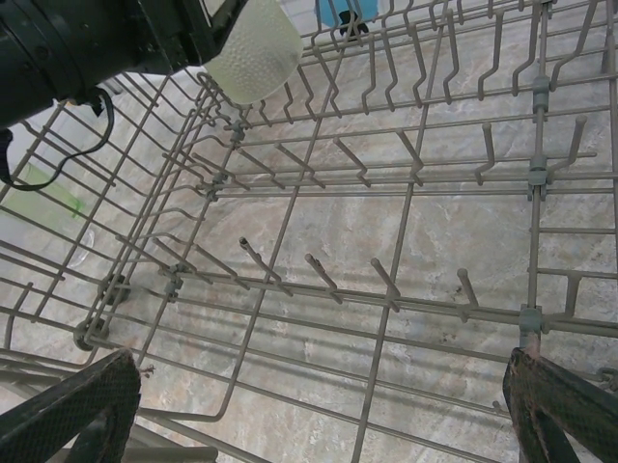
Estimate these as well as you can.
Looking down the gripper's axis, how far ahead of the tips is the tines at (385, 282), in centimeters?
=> 17.2 centimeters
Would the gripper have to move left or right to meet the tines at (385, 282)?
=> right
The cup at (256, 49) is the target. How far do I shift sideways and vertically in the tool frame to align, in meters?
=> left by 0.048 meters and up by 0.073 meters
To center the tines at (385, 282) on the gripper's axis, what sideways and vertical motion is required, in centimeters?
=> right by 5.1 centimeters and down by 8.7 centimeters
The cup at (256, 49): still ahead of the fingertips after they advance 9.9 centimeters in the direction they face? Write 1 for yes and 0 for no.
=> 1
